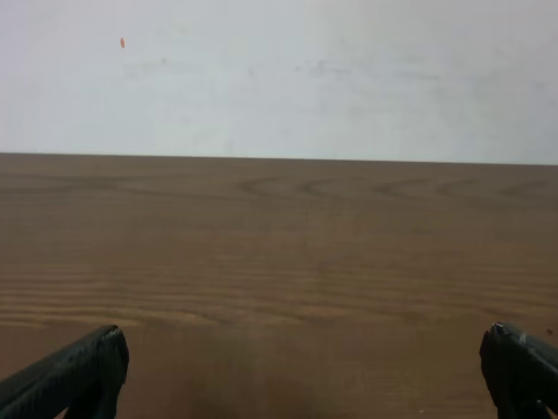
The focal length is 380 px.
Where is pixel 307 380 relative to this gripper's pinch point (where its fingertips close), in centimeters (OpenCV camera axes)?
(1.5, 9.0, 17.7)

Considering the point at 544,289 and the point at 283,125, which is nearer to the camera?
the point at 544,289

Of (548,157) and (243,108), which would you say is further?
(548,157)

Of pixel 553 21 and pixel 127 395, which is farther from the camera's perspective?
pixel 553 21

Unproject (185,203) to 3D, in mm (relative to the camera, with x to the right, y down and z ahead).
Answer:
(-118, -8, 489)

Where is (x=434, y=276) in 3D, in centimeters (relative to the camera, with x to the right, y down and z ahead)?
(15.8, 6.8, 37.3)

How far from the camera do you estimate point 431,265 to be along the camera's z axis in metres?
0.388

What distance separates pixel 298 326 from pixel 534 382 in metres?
0.254

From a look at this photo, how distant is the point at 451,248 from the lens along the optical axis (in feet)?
1.362

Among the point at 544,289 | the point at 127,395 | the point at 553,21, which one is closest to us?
the point at 127,395

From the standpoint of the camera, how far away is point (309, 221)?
45.7 centimetres

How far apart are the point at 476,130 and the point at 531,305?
0.354 metres

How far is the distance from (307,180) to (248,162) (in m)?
0.108

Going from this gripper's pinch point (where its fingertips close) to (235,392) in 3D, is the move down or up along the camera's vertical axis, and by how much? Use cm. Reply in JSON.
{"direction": "down", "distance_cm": 9.4}

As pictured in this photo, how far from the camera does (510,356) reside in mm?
80

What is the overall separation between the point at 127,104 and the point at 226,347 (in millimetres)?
419

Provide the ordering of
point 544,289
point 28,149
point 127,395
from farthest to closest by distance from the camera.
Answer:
1. point 28,149
2. point 544,289
3. point 127,395

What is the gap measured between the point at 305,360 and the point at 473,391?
0.125m

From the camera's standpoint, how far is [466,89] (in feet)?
1.856

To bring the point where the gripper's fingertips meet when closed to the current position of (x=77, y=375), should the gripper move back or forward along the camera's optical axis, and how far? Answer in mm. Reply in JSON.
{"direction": "back", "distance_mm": 17}

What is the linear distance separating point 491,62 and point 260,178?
0.390 metres

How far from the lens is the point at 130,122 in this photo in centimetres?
58.5

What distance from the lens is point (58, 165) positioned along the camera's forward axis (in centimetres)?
57.4

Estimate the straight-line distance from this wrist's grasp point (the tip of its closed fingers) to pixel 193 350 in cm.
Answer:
22.5

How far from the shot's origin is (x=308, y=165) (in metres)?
0.596

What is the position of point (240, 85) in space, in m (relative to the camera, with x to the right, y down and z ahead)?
(-0.056, -0.182, 0.559)

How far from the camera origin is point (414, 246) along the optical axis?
0.418m
